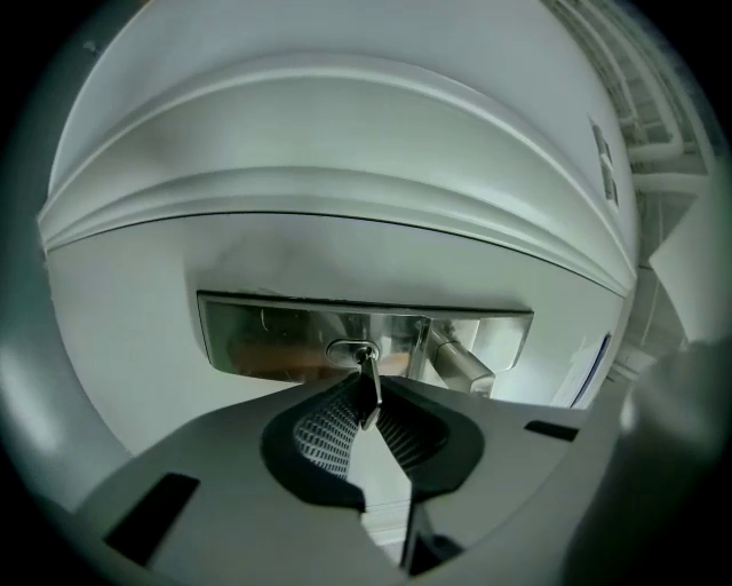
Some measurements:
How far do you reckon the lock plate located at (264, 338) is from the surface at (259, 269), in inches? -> I get 1.9 inches.
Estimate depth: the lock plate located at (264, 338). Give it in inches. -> Maybe 4.2 inches.
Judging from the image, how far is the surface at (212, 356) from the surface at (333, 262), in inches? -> The distance is about 4.8 inches.
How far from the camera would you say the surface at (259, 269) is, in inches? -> It's about 4.3 inches away.
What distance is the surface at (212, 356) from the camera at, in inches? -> About 4.1 inches.
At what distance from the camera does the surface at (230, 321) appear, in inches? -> Close to 3.9 inches.
